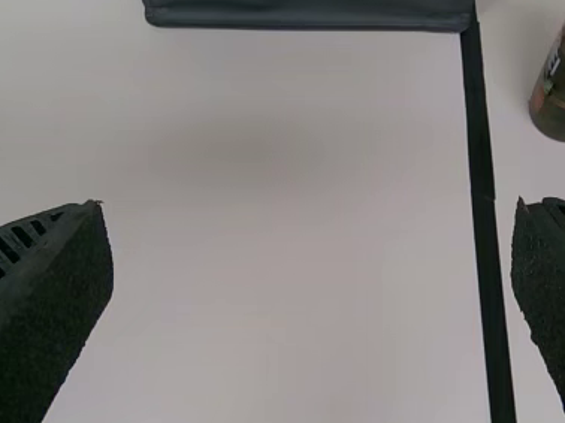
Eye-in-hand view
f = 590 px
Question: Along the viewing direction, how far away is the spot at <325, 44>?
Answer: 526 mm

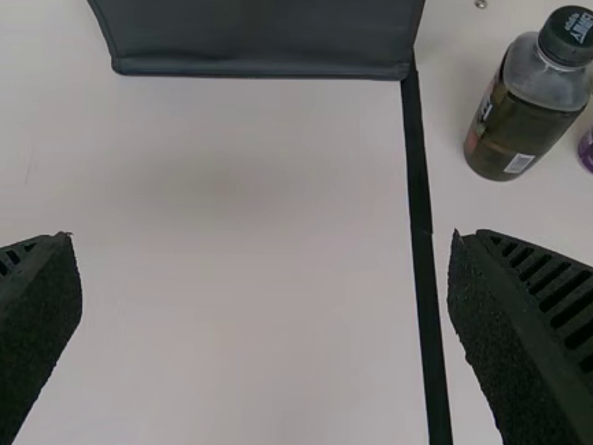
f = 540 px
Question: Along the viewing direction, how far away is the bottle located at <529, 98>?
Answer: 384 mm

